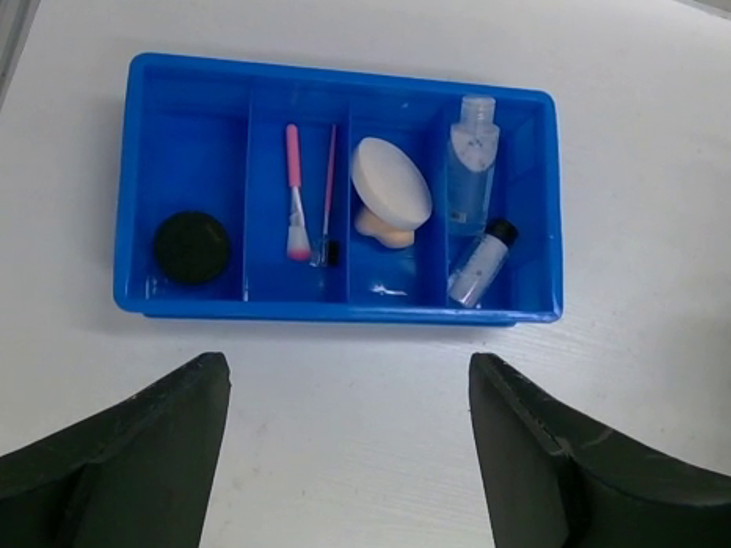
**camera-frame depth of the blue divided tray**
Roughly 54.6 centimetres.

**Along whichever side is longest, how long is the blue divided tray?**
Roughly 35.0 centimetres.

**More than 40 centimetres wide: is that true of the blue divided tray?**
No.

